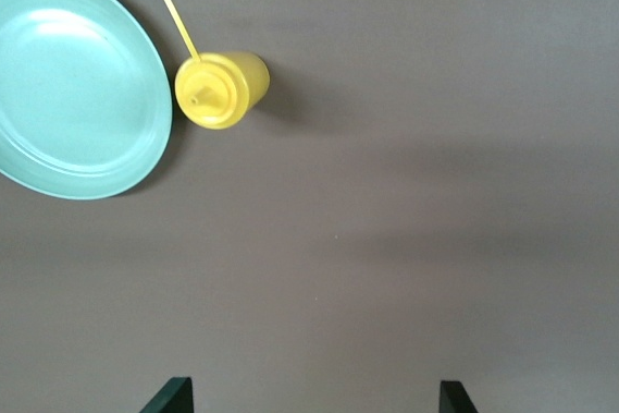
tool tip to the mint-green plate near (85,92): 38.2 centimetres
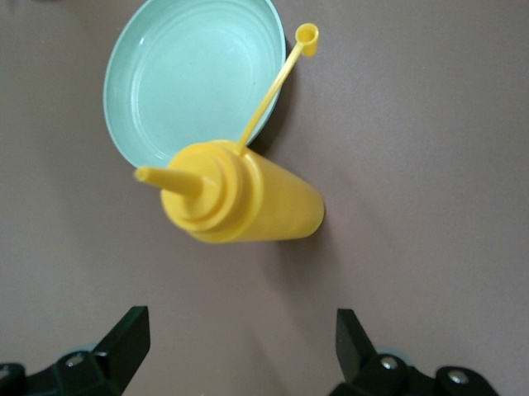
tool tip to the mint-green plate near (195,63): 25.8 centimetres
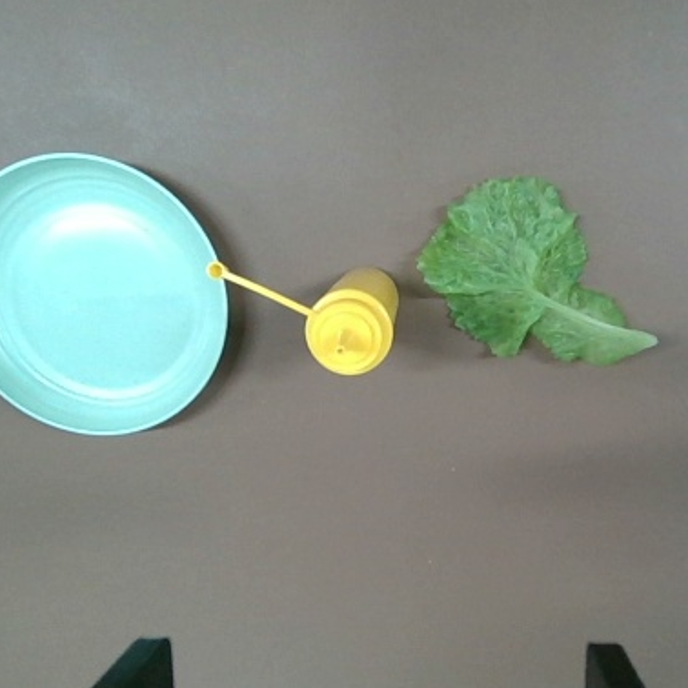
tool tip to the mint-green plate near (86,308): 44.7 centimetres
